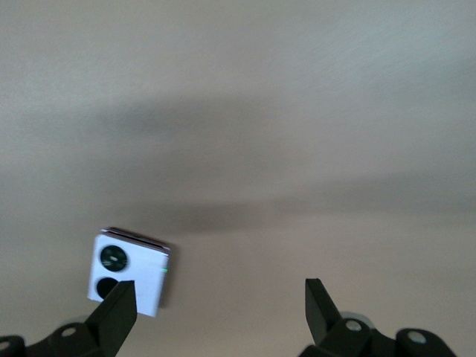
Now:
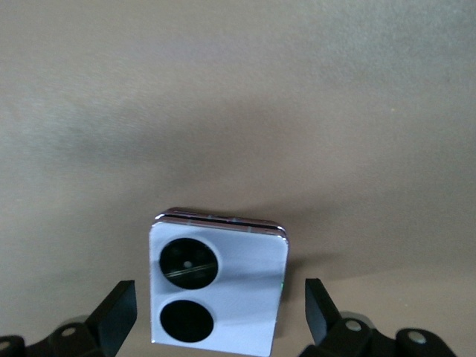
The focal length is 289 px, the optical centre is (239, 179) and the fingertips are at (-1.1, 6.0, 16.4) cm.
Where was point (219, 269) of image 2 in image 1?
[129, 264]
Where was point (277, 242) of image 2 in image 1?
[160, 255]
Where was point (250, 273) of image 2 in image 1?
[145, 268]
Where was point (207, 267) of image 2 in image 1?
[123, 261]
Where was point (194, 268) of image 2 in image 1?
[116, 261]
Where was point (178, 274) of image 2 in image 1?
[108, 263]
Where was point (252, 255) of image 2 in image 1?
[147, 259]
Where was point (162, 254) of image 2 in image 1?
[101, 252]
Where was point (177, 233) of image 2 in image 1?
[110, 242]
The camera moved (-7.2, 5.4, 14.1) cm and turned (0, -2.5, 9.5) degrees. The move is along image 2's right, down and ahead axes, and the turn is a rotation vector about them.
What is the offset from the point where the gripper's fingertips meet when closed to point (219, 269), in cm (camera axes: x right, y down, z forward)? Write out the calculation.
Same point in image 1: (129, 264)
Lens distortion: small
Without the rotation = (129, 264) rotated by (0, 2.5, -9.5) degrees = (158, 278)
Shift in x = 158 − 219 = -61 px
Pixels from centre = 158 − 239 = -81 px
Depth = (focal length × move right − pixels from centre × move ahead) / shift = (289 × (-7.2) − (-81) × 14.1) / (-61) = (-2080.8 − (-1142.1)) / (-61) = -938.7 / (-61) = 15.4 cm
Right of the camera = (x − centre x) × depth / focal length = (219 − 239) × 15.4 / 289 = -1.1 cm
Down from the camera = (y − centre y) × depth / focal length = (269 − 179) × 15.4 / 289 = 4.8 cm
Offset = (right, down, depth) − fingertips = (-1.1, 4.8, 15.4) − (-1.1, 6.0, 16.4) = (0.0, -1.2, -1.0) cm
Would closing now pinch that exact spot? maybe
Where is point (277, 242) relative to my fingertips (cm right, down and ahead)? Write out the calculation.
Same point in image 1: (160, 255)
Lens distortion: small
Without the rotation = (160, 255) rotated by (0, 2.5, -9.5) degrees = (187, 265)
Shift in x = 187 − 277 = -90 px
Pixels from centre = 187 − 239 = -52 px
Depth = (focal length × move right − pixels from centre × move ahead) / shift = (289 × (-7.2) − (-52) × 14.1) / (-90) = (-2080.8 − (-733.2)) / (-90) = -1347.6 / (-90) = 15.0 cm
Right of the camera = (x − centre x) × depth / focal length = (277 − 239) × 15.0 / 289 = 2.0 cm
Down from the camera = (y − centre y) × depth / focal length = (242 − 179) × 15.0 / 289 = 3.3 cm
Offset = (right, down, depth) − fingertips = (2.0, 3.3, 15.0) − (-1.1, 6.0, 16.4) = (3.1, -2.7, -1.4) cm
Would closing now pinch that exact spot? no
